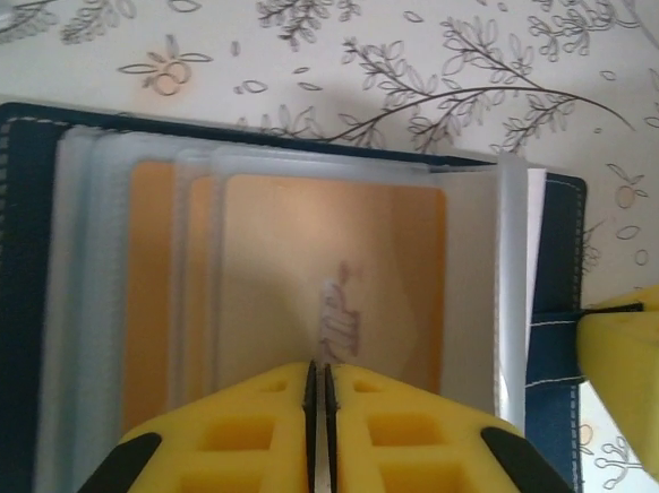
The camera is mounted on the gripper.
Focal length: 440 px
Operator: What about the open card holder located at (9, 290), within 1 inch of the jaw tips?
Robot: nope
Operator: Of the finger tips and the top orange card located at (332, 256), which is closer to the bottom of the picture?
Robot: the finger tips
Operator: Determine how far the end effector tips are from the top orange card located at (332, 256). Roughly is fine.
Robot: ~1 inch
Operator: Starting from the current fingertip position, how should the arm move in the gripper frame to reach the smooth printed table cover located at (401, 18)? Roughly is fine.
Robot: 1 inch right, then 3 inches up, then 2 inches forward
